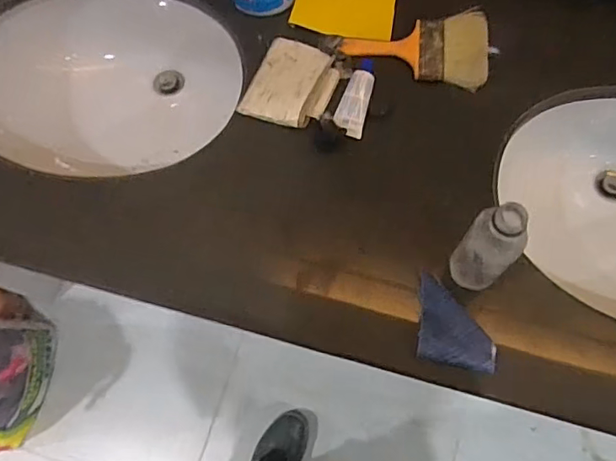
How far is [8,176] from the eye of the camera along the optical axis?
0.678m

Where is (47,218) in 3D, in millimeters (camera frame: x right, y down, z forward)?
(-317, -15, 666)

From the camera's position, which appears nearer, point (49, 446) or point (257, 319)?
point (257, 319)

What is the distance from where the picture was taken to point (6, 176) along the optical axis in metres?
0.676

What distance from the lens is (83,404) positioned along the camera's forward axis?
1466mm

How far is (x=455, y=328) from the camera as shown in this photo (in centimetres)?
59.9

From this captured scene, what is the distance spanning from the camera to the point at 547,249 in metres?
0.800

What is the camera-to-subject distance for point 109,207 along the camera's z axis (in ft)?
2.254

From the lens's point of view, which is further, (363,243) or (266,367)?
(266,367)

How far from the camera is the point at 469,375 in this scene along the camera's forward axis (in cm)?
59.2

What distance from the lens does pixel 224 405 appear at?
1.416 m

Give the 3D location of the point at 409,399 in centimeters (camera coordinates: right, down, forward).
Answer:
(26.5, 44.2, 136.9)

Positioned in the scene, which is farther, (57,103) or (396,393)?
(396,393)

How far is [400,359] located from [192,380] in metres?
0.975

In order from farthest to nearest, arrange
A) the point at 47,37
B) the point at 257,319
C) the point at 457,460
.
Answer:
the point at 457,460, the point at 47,37, the point at 257,319

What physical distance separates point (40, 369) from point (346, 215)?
1076 mm

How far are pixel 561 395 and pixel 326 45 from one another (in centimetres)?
53.7

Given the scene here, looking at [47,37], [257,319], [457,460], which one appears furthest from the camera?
[457,460]

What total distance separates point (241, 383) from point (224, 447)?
0.532ft

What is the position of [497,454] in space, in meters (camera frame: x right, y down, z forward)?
(0.473, 0.558, 1.294)

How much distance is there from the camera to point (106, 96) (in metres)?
0.957

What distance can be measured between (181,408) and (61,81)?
896 millimetres

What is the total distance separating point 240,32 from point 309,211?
0.381 metres
